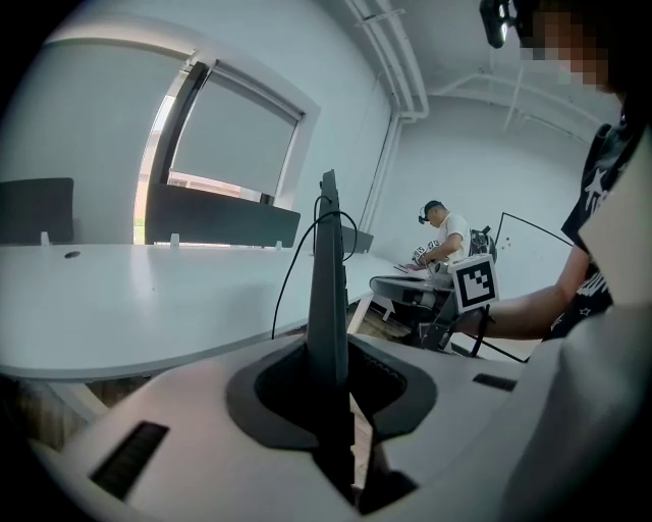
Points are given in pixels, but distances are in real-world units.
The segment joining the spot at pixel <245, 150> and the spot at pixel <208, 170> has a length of 25 centimeters.
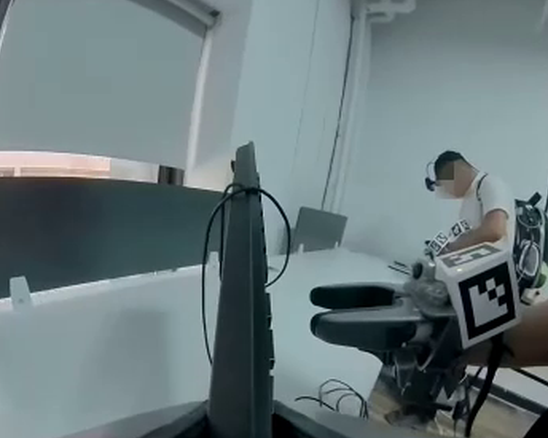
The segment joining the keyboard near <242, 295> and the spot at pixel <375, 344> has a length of 12 centimeters.
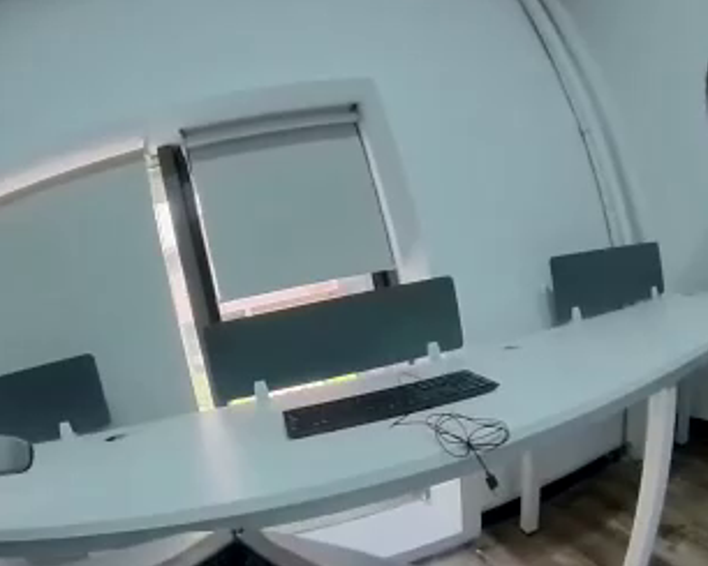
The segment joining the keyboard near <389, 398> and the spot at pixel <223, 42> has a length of 127 centimeters.
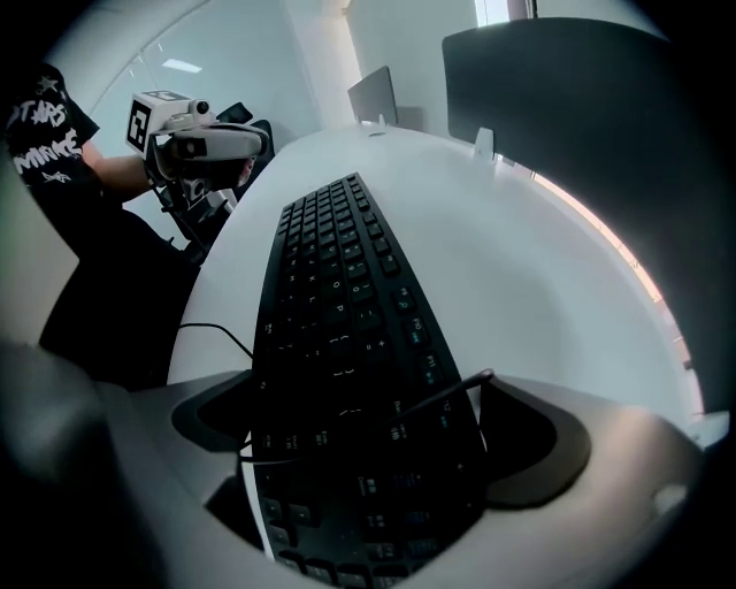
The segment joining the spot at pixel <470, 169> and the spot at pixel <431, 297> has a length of 27 centimeters.
